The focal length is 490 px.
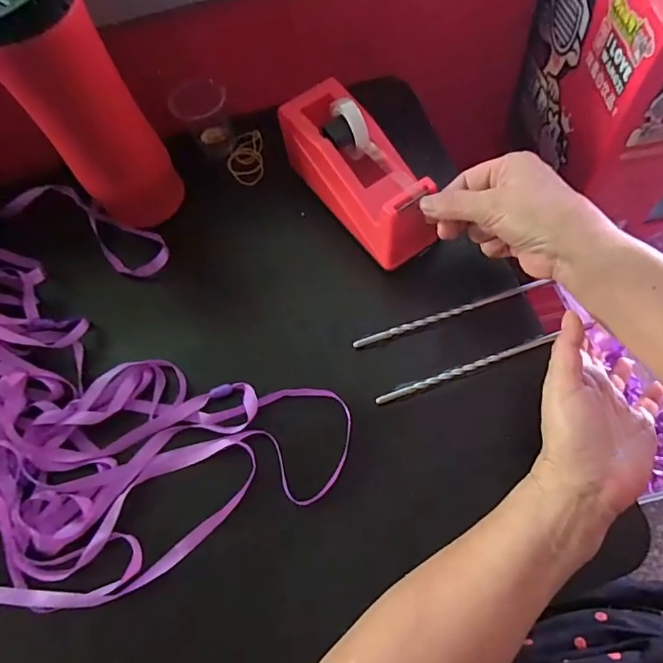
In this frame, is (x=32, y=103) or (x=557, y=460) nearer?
(x=557, y=460)

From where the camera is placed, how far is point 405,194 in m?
0.36

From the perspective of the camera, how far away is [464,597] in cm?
25.6

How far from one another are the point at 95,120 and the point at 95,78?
1.11 inches

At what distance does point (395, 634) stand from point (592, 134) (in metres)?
0.46

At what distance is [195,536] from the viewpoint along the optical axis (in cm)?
34.5

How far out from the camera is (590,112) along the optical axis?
1.495 ft

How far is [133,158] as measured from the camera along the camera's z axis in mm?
428

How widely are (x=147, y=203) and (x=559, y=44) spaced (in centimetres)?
43.0

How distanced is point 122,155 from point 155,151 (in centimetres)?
3.0

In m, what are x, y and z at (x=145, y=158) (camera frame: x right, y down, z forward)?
(-0.151, -0.141, 0.435)

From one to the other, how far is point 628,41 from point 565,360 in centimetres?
28.1

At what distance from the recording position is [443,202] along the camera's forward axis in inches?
13.54

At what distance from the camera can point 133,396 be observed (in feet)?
1.28

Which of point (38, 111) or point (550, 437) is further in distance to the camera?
point (38, 111)

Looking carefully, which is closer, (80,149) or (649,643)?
(649,643)

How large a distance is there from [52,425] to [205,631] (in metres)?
0.89

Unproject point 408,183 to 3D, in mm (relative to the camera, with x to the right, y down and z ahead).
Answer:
(59, -109, 367)

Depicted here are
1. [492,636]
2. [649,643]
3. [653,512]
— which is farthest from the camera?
[653,512]

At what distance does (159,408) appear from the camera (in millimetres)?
387

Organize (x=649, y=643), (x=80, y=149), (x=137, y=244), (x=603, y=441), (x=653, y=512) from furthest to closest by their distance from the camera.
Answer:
(x=653, y=512), (x=137, y=244), (x=80, y=149), (x=649, y=643), (x=603, y=441)

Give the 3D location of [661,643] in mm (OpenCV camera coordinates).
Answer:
(237, 224, 312)

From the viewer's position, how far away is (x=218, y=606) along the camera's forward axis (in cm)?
105.4
